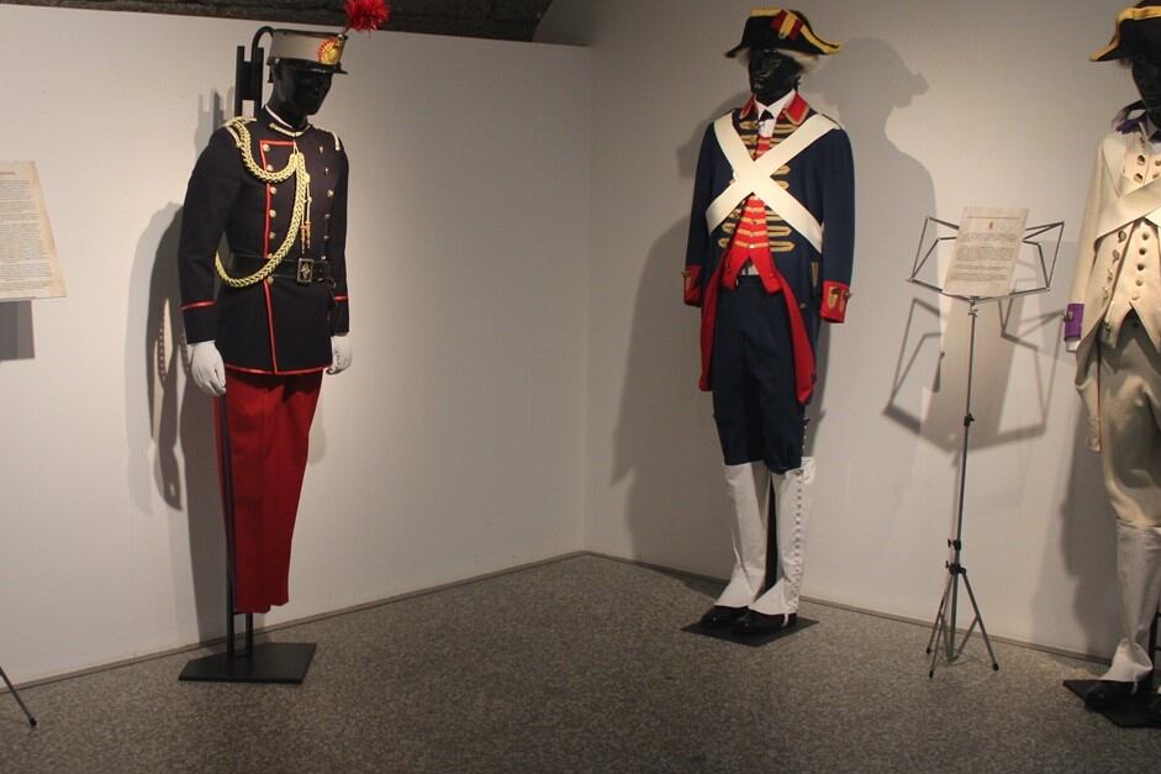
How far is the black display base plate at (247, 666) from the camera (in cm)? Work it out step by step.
Edges: (187, 661), (311, 666)
Real size ≈ 35.5 cm
Apparent size = √((311 − 187)² + (666 − 661)²) = 124 px
Focal length ≈ 1380 px
Depth = focal length × real size ÷ apparent size = 1380 × 35.5 ÷ 124 = 395.1 cm
